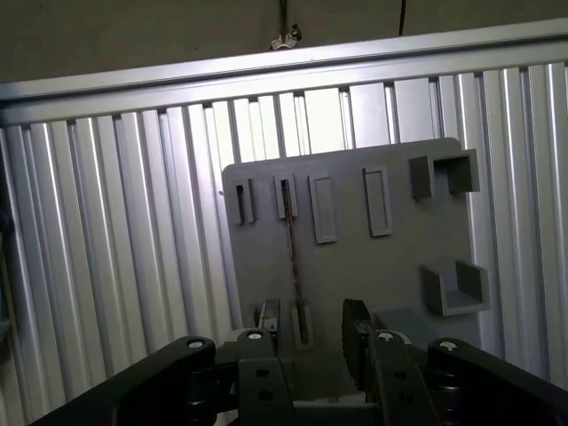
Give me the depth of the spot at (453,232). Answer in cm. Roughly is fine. 30 centimetres
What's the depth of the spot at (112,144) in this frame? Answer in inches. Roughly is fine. 12 inches
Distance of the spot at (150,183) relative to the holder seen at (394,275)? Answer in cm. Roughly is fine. 23 centimetres
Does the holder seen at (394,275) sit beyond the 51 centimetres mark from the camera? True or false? False
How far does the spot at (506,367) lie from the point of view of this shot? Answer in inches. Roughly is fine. 4 inches
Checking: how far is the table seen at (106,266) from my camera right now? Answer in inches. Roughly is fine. 12 inches
